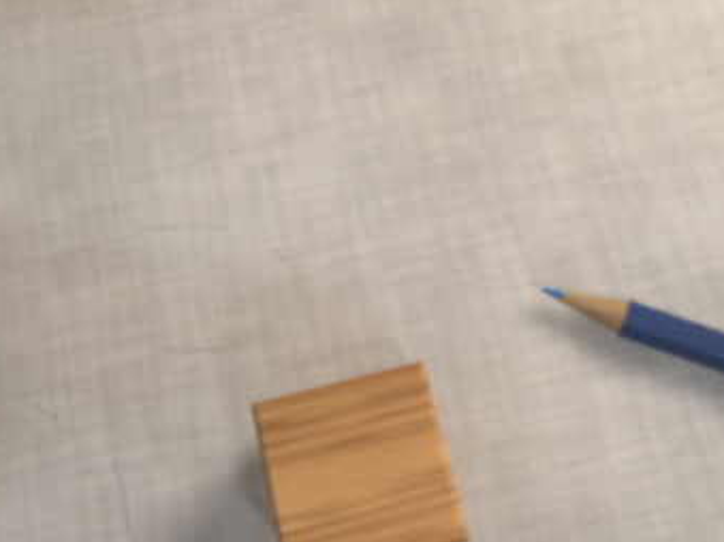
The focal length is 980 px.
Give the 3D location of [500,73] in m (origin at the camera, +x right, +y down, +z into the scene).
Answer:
(0.034, -0.049, 0.241)

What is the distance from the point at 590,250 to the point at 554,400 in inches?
1.41

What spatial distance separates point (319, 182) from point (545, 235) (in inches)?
2.20

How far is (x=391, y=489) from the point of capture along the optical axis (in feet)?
0.61

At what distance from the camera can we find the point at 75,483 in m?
0.23

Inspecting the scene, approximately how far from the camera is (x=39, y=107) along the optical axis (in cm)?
25.2

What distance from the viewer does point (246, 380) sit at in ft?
0.75

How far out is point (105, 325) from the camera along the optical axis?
23.6 cm

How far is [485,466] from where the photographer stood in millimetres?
219

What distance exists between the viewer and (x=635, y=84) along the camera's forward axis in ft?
0.78

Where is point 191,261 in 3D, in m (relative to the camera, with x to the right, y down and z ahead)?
(-0.041, -0.002, 0.238)

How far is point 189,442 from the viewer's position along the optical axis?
0.23 metres
